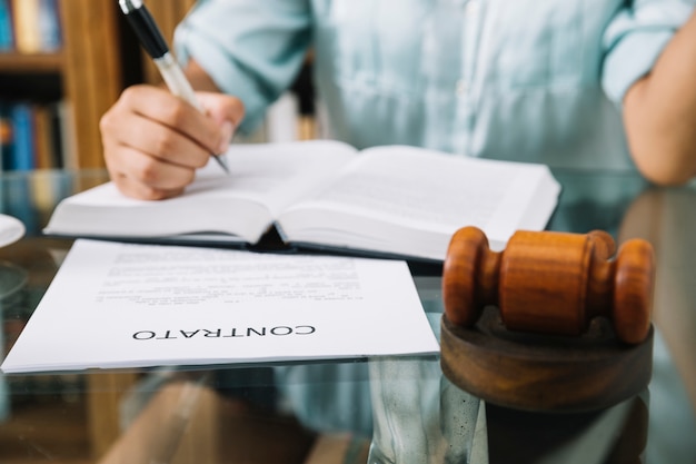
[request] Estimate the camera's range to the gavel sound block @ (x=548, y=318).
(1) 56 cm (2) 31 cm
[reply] 1
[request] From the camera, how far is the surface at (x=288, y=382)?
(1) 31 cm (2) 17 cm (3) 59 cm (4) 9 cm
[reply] 3
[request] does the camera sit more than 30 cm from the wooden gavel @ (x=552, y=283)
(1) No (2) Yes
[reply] 2
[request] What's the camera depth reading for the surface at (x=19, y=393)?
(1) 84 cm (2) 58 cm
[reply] 2
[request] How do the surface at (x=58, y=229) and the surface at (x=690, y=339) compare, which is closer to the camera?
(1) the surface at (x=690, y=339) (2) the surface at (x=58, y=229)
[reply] 1
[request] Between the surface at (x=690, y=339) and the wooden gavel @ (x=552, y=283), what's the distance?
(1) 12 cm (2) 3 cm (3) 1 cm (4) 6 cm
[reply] 1
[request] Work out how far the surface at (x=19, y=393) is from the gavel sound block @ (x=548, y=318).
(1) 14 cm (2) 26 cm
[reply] 2
